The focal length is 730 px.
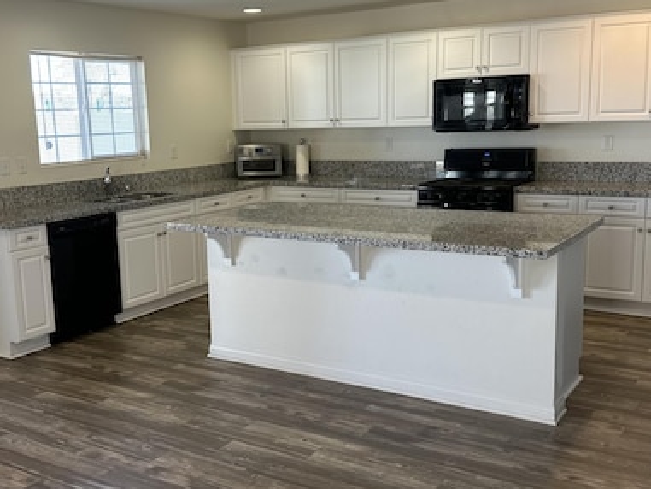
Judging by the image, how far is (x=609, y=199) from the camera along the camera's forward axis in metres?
5.36

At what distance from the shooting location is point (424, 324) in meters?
3.92

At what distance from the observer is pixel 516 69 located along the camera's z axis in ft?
19.1

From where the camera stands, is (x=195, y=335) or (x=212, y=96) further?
(x=212, y=96)

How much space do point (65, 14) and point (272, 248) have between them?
2.76 metres

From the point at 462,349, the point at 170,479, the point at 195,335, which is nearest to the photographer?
the point at 170,479

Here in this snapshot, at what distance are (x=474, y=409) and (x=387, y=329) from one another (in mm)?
612

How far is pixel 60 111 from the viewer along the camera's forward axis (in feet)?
18.7

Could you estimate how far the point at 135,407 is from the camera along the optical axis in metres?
3.90

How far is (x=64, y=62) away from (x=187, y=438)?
3.49 m

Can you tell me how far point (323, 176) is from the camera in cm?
722

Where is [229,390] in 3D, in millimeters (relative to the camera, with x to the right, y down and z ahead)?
(-542, 825, 4114)

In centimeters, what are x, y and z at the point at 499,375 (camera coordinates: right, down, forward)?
(86, 65, 374)

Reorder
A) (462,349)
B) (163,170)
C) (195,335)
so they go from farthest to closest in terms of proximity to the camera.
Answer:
(163,170)
(195,335)
(462,349)

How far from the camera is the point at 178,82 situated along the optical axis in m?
6.66

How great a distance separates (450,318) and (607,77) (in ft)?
8.94

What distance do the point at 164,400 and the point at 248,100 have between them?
3.96 meters

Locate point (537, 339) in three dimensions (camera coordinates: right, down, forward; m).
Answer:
(1.01, 0.46, 3.61)

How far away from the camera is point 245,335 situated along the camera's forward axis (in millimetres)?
4545

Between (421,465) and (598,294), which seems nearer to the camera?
(421,465)

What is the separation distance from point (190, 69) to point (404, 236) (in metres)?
3.96

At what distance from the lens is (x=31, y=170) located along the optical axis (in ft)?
17.7

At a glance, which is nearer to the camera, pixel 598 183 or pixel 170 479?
pixel 170 479
